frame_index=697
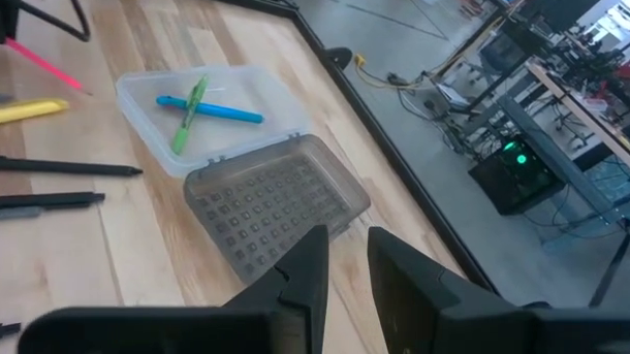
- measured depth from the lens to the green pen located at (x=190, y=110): 0.4 m
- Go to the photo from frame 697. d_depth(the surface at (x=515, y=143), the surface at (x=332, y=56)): 1.9 m
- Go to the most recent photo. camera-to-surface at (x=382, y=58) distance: 3.5 m
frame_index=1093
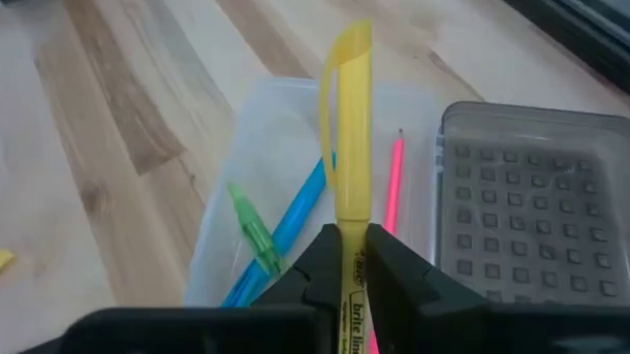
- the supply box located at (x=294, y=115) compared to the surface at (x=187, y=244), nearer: the surface at (x=187, y=244)
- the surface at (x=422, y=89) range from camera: 0.3 m
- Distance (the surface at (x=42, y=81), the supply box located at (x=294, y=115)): 0.2 m
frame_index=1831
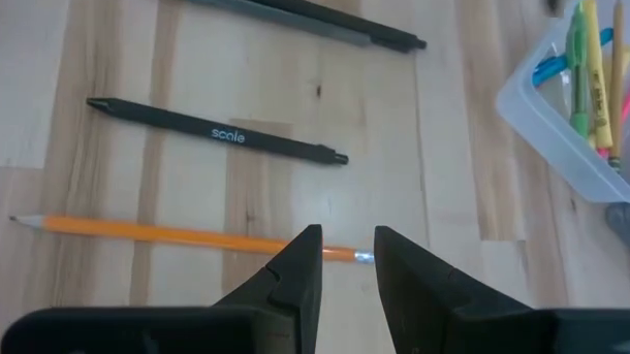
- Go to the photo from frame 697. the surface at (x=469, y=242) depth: 2.3 m
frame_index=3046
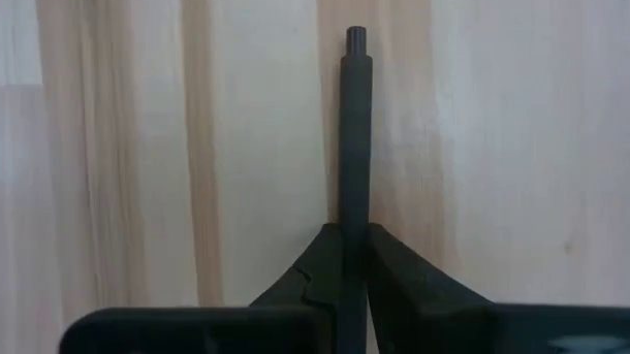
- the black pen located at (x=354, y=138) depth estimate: 0.1 m
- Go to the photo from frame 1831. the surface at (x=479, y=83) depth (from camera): 0.3 m
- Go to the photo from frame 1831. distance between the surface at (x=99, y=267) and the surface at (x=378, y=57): 0.2 m
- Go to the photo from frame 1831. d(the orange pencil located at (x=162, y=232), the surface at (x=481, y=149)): 0.2 m
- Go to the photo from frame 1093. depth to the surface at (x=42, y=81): 0.3 m
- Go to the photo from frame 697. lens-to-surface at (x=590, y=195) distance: 2.5 m
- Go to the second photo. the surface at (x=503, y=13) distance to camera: 0.3 m
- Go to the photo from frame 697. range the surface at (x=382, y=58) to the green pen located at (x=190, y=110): 3.4 m
